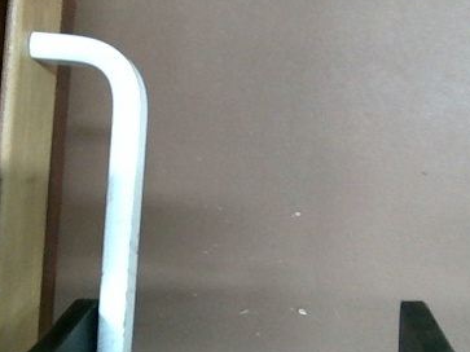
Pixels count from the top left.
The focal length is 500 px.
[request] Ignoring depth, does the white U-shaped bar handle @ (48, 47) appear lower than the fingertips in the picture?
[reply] no
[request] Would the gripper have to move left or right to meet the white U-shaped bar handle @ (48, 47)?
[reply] left
